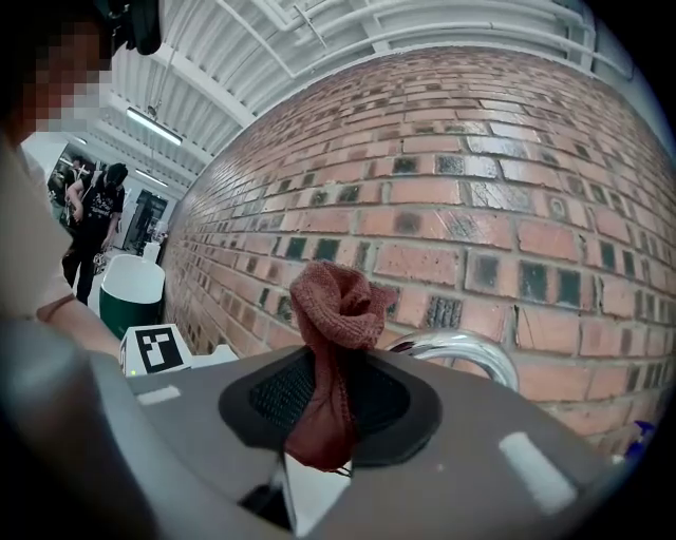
Who is nearer to the camera, point [370, 261] or point [321, 134]?
[1] point [321, 134]
[2] point [370, 261]
Answer: 2
From where this photo was taken, how far away is point [203, 350]?
[1] 27.4cm
[2] 43.1cm
Answer: 2
Of point [464, 204] and point [389, 355], which one is farther from the camera?
[1] point [389, 355]
[2] point [464, 204]
Answer: 2
How far does point [231, 245] lie from the point of view of this shot?
[1] 48.1cm
[2] 92.8cm
[3] 24.9cm
[4] 12.9cm
Answer: 1
what depth is point [270, 226] at
[1] 38.9cm
[2] 81.7cm
Answer: 1
For the log: distance between point [370, 261] and point [389, 355]?
[1] 32.9cm
[2] 63.9cm
[3] 17.0cm
Answer: 3
